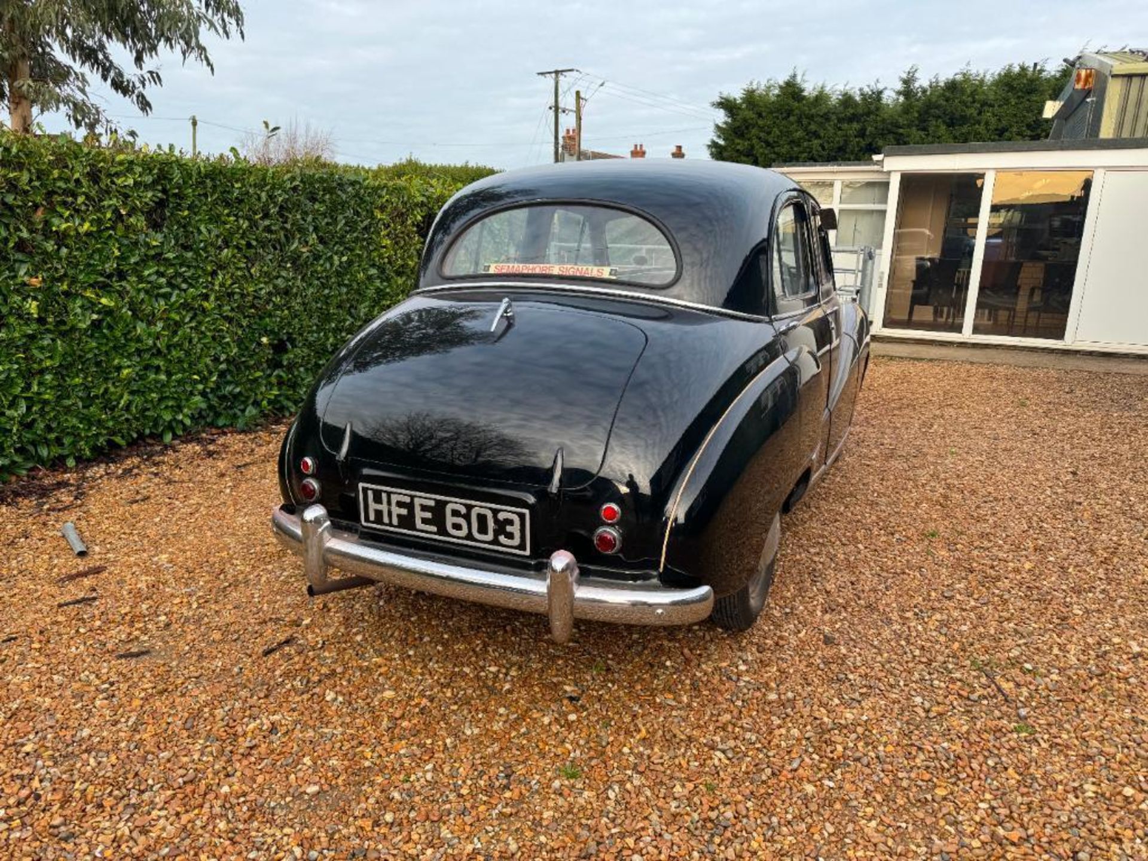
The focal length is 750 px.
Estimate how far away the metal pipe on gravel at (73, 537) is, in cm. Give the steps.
Edge pixels: (64, 522), (84, 557)
True span ≈ 20.8 cm
Span in pixels = sqrt((84 - 64)^2 + (557 - 522)^2) = 40 px
Distance from the camera = focal length * true span / span in pixels = 750 * 20.8 / 40 = 390.0 cm
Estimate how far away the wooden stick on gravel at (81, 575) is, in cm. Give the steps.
Edge pixels: (56, 580), (106, 566)
True span ≈ 25.3 cm
Span in pixels = sqrt((106 - 56)^2 + (580 - 566)^2) = 52 px
Distance from the camera = focal length * true span / span in pixels = 750 * 25.3 / 52 = 364.9 cm
